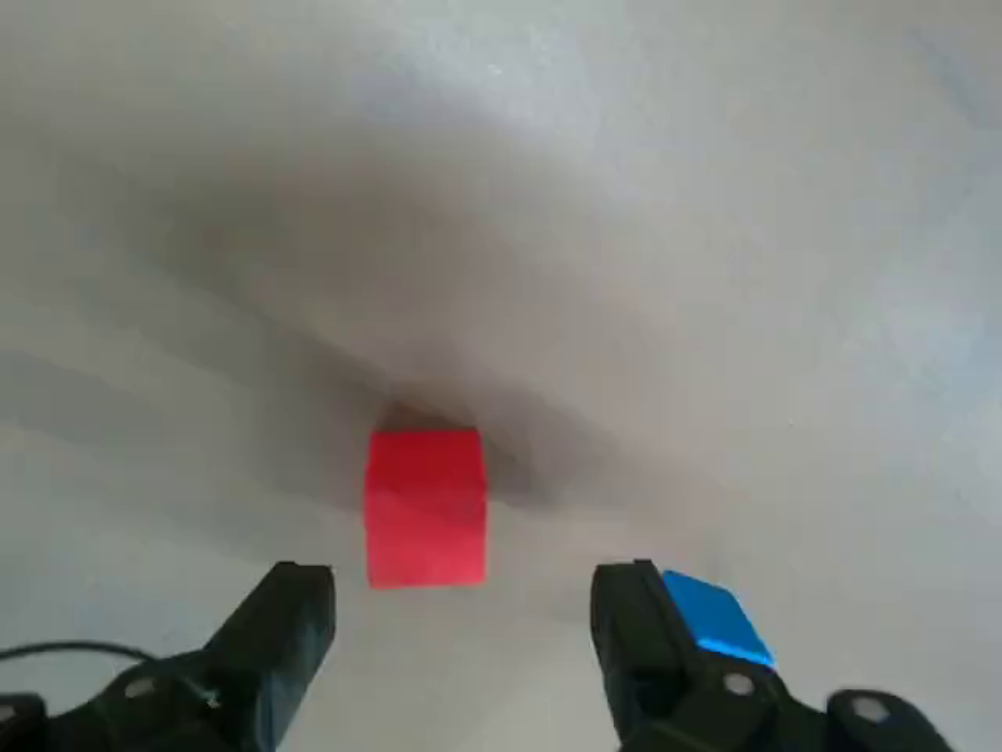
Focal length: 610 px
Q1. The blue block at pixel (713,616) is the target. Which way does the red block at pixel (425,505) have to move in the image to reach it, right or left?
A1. Right.

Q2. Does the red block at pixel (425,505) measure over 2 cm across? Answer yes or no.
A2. Yes.

